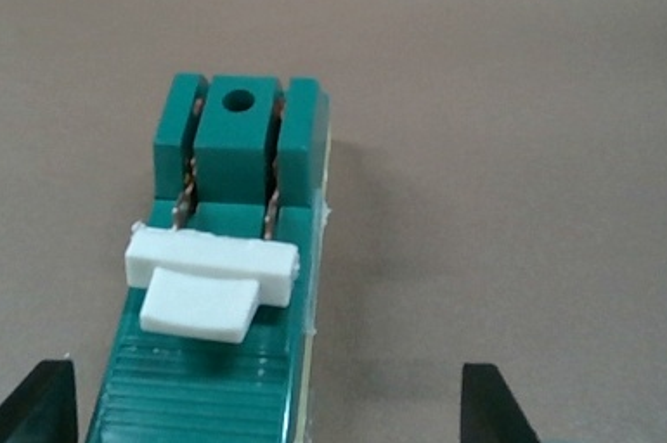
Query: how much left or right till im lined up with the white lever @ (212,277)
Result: Around 0.4in to the left.
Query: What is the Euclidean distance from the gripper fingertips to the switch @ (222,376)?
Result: The gap is 0.9in.
